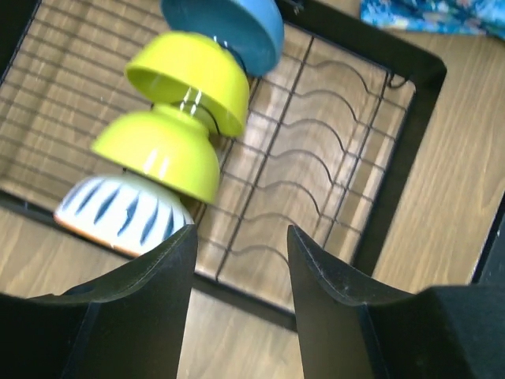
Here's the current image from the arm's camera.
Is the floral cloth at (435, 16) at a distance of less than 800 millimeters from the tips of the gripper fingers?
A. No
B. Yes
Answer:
B
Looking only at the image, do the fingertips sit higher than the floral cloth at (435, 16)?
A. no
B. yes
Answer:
A
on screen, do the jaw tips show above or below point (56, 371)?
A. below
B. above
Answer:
B
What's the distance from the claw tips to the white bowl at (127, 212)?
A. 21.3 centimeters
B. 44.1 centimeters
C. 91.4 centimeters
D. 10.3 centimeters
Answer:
D
